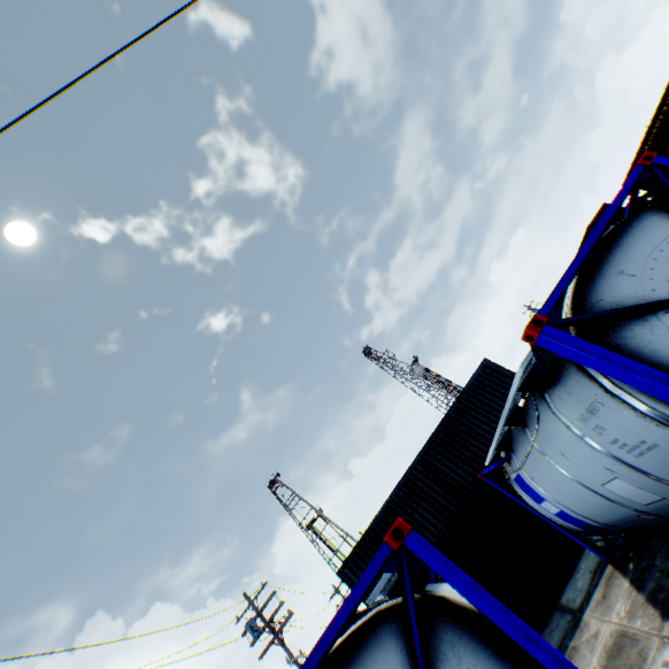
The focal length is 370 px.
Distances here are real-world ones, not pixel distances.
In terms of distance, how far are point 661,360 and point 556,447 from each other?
256cm

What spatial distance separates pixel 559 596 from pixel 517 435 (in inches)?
260

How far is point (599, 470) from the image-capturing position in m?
4.98

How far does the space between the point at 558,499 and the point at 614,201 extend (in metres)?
5.39

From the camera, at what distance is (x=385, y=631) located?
2.87 metres

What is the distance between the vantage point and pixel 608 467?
475 cm

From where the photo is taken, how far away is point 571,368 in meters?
4.15

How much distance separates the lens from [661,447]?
3754 mm

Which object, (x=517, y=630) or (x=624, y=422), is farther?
(x=624, y=422)

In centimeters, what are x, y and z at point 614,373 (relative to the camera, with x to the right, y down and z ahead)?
(256, 36, 337)

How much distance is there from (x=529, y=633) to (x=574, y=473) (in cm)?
383

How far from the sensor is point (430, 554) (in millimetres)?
2894

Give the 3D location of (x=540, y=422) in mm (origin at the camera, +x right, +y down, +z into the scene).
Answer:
(3123, 1340, 5547)

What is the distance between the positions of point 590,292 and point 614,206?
44.8 inches

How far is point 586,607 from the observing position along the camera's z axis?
7.76m

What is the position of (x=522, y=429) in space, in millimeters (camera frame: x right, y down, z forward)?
(3336, 1693, 6499)

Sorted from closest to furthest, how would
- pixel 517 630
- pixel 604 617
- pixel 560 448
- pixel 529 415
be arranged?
pixel 517 630, pixel 560 448, pixel 529 415, pixel 604 617

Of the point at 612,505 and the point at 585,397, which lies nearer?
the point at 585,397

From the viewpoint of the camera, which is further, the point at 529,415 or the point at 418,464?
the point at 418,464

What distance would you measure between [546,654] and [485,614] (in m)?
0.40

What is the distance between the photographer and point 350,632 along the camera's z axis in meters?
2.99

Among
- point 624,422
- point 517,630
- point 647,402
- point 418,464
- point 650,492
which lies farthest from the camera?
point 418,464

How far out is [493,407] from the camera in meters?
17.4
